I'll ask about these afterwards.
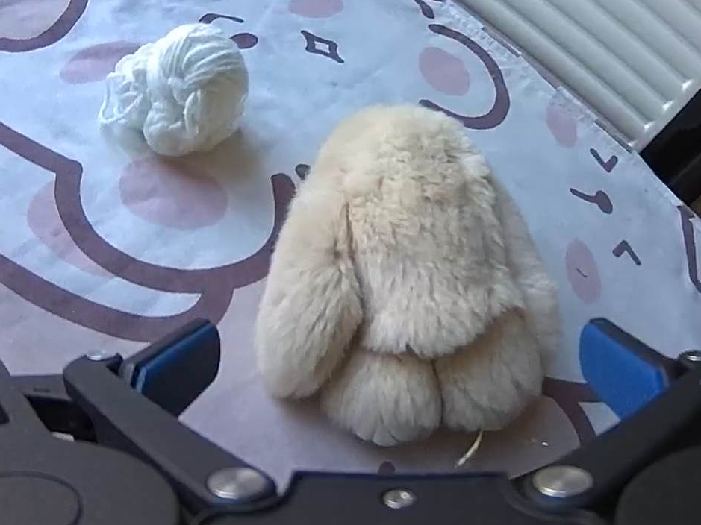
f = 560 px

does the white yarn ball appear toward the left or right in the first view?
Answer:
Left.
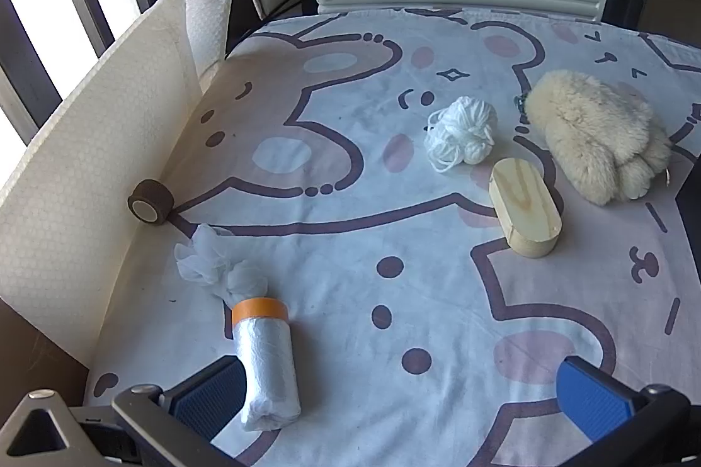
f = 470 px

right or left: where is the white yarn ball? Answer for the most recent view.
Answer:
Right.
